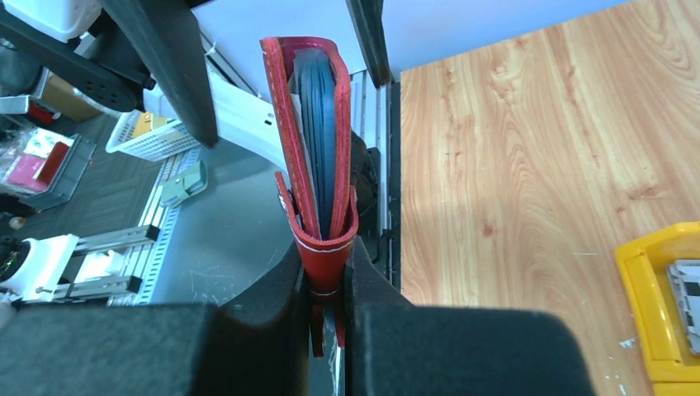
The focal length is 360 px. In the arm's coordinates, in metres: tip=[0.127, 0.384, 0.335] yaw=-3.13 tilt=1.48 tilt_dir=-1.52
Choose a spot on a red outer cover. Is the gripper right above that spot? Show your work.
Red outer cover: pixel (324, 253)
Going straight down, the gripper lands at: (451, 363)
Gap right in the picture ≈ 0.017 m (as if seen from straight overhead; perspective puts the point's pixel left of the landing spot)
Gap up in the picture ≈ -0.026 m (as if seen from straight overhead; perspective puts the point's pixel above the landing spot)
Picture right, in the arm's axes = (cos(yaw), sin(yaw)) = (cos(-3.13), sin(-3.13)) = (-1.000, -0.012)
Picture up, in the arm's axes = (-sin(yaw), cos(yaw)) = (0.012, -1.000)
Move = gap right × picture right + gap up × picture up = 0.017 × (-1.000, -0.012) + (-0.026) × (0.012, -1.000) = (-0.017, 0.026) m
Goal = tip + move = (0.127, 0.384) + (-0.017, 0.026) = (0.110, 0.410) m
Length of the move = √((-0.017)² + 0.026²) = 0.031 m
Lined up (within 0.02 m)? 0.031 ≥ 0.02, so no
